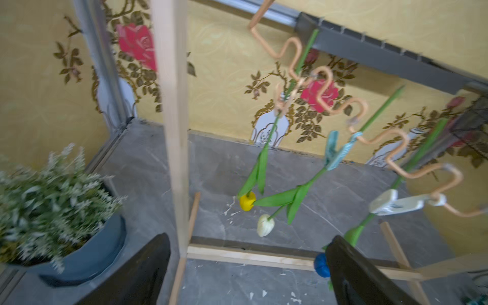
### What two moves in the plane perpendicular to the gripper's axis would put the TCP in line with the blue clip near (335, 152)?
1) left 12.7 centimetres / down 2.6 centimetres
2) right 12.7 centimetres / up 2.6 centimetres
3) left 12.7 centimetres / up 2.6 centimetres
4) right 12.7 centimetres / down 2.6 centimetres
4)

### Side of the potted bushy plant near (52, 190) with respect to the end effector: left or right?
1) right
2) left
2)

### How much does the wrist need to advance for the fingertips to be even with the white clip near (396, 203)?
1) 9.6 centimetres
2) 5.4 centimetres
1)

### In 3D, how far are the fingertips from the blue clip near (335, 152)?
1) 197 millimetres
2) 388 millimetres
1)

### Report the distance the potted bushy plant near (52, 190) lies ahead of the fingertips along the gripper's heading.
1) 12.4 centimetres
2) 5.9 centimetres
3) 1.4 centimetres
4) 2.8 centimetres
1)

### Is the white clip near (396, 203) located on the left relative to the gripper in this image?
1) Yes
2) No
2)

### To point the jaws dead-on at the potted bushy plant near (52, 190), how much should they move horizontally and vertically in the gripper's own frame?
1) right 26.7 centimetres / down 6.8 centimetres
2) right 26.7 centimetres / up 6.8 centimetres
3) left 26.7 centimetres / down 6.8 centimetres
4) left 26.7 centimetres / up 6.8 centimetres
3)

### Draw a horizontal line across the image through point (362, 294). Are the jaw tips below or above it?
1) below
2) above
2)

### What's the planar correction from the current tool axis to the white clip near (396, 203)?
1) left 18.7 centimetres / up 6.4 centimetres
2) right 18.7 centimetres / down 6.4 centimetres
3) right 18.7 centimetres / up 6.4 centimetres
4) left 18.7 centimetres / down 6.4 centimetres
2)

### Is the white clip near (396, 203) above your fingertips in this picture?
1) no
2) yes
2)

